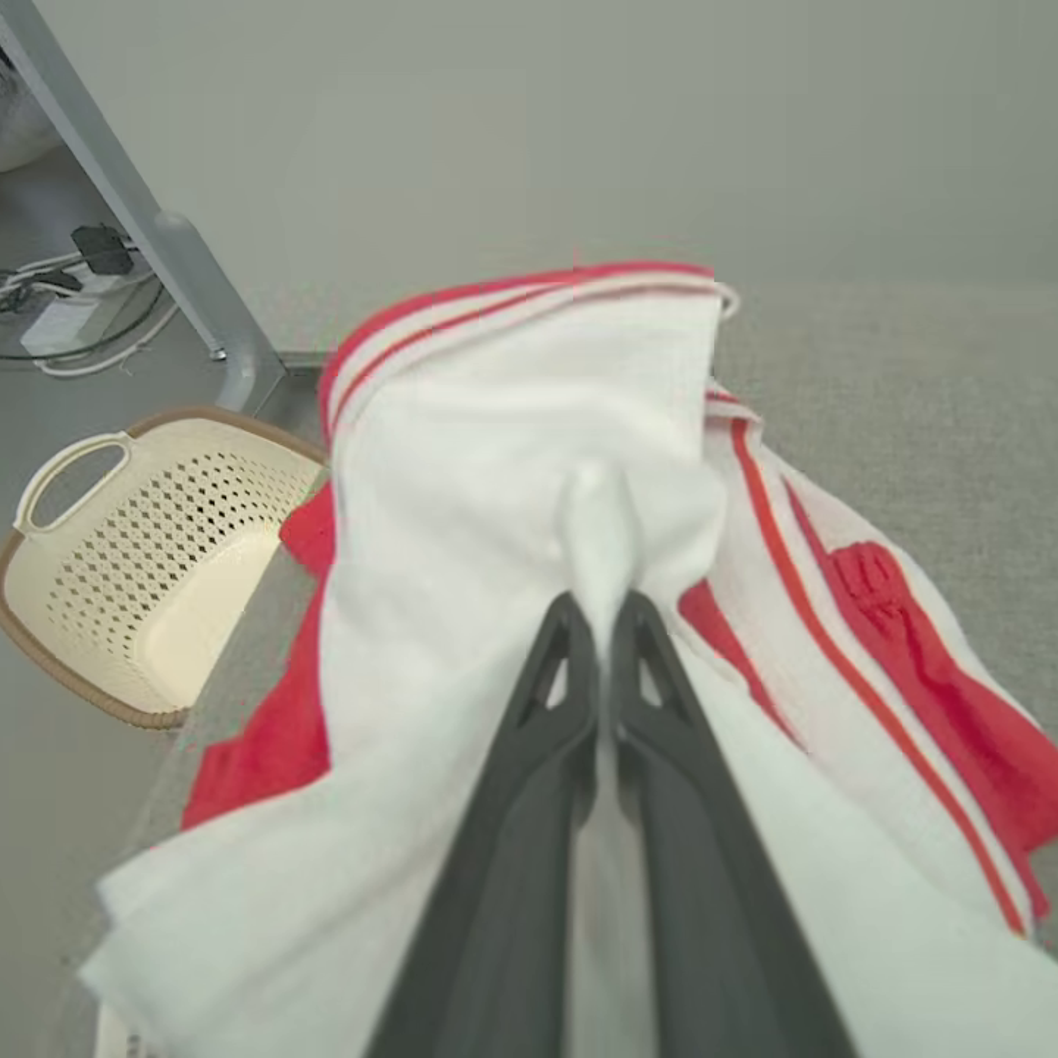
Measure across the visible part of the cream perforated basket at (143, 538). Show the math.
Real size ~ 26.3 cm
Edges: (59, 682), (218, 411)
Apparent size = sqrt((218 - 59)**2 + (682 - 411)**2) = 314 px
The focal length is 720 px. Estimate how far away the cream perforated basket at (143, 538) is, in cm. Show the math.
Distance from the camera = focal length * real size / apparent size = 720 * 26.3 / 314 = 60.3 cm
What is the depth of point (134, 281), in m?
1.104
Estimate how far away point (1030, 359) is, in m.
0.250
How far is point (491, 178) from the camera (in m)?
0.580
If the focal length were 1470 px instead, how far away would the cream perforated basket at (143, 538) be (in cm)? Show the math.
Distance from the camera = focal length * real size / apparent size = 1470 * 26.3 / 314 = 123.1 cm
